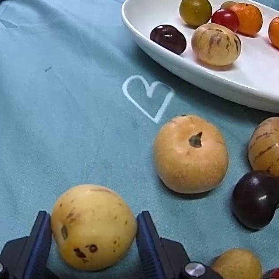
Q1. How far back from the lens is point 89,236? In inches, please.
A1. ~3.9 inches

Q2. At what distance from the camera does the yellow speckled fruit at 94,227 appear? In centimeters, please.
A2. ~10.0 centimeters

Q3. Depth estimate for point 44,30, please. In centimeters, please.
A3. ~28.2 centimeters

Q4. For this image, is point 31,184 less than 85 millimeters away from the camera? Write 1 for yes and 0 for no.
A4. 0

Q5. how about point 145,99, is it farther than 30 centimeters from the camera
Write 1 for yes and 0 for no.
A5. 0

